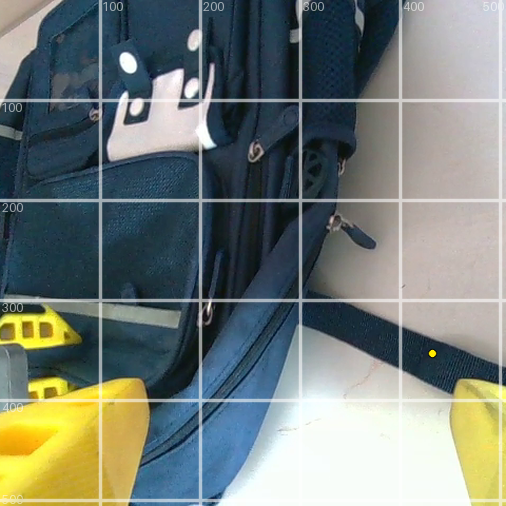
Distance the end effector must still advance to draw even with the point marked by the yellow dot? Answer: 111 millimetres
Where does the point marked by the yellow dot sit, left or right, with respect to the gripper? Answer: right
